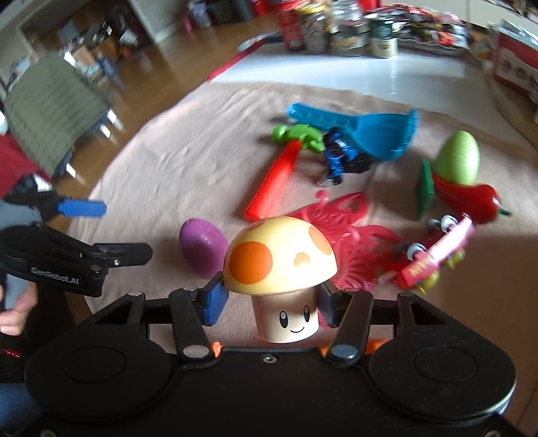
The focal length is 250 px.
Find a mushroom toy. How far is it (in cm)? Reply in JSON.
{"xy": [277, 260], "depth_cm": 10.4}
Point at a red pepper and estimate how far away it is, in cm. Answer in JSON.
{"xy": [479, 202], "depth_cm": 17.9}
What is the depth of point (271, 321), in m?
0.113
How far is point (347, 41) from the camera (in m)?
0.415
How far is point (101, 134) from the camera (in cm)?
149.5
